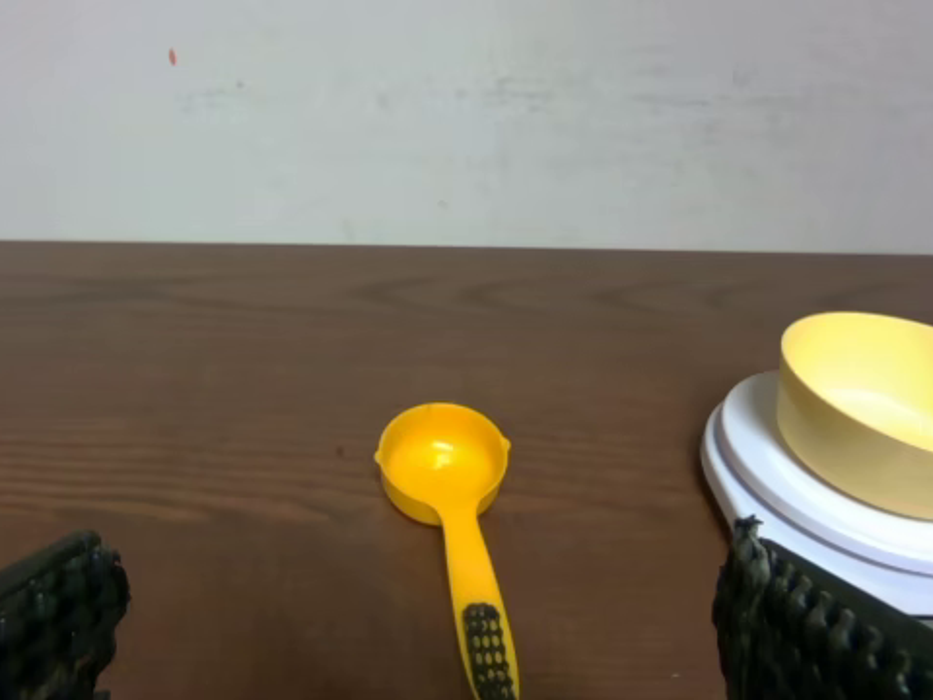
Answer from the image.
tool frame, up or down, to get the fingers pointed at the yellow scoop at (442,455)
down
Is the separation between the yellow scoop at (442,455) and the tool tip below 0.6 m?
Yep
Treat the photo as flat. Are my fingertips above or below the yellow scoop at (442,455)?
Below
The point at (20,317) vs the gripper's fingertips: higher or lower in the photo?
Higher
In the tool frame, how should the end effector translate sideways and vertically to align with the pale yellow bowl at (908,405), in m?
right 0.254, down 0.098
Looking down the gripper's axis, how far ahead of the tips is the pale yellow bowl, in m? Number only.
0.212
